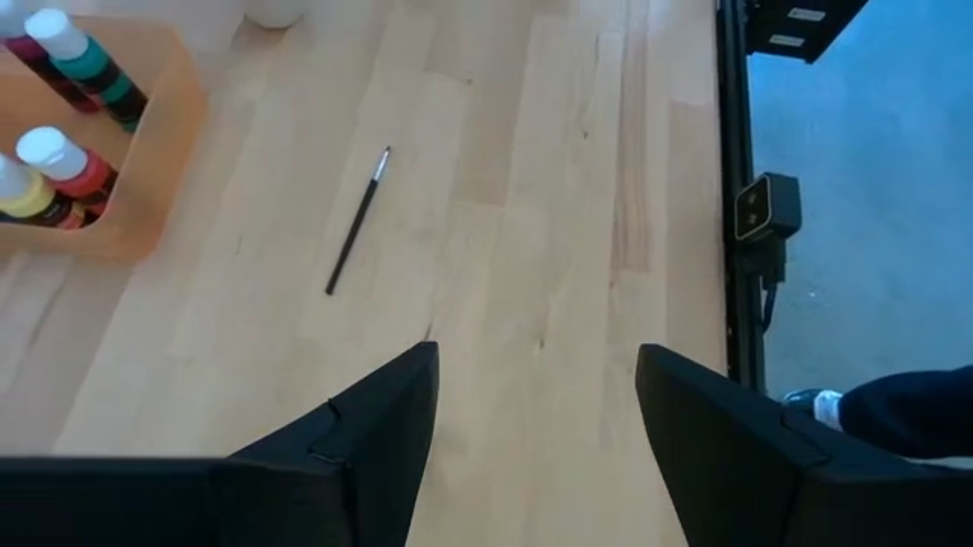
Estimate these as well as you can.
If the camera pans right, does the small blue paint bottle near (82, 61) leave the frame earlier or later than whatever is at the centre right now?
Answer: earlier
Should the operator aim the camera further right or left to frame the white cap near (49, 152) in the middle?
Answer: left
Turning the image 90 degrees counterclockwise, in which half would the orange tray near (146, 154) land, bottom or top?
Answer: bottom
